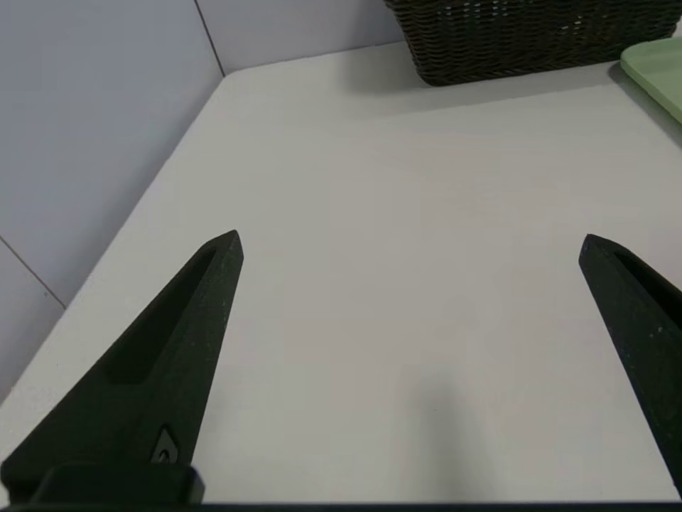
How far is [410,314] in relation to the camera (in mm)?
238

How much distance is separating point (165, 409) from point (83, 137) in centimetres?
34.6

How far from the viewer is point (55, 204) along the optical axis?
325 mm

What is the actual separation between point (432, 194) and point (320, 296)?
11.2 cm

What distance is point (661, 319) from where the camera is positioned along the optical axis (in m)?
0.083

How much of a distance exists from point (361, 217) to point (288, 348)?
0.110 m

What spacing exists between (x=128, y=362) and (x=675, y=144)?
0.356 metres

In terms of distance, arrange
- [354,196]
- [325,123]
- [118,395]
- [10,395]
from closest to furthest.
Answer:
[118,395] → [10,395] → [354,196] → [325,123]

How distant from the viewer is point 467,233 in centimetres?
27.5

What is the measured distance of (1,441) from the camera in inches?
9.26

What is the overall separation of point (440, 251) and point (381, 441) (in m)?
0.120

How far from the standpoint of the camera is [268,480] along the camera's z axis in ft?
0.619

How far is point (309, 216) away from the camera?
324 mm

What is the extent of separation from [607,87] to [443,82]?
0.479ft

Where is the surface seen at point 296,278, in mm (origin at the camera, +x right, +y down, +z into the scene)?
(-26, 14, 279)

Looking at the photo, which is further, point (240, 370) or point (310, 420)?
point (240, 370)

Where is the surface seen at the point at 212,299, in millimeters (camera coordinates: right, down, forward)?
(-28, 9, 102)

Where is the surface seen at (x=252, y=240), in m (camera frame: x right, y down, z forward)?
(-0.059, -0.011, 0.317)

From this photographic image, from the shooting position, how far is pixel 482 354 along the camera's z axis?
8.24 inches

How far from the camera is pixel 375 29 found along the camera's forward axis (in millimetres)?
565

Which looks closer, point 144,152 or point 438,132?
point 438,132

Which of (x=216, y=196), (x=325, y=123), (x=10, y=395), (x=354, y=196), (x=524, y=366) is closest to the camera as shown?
(x=524, y=366)
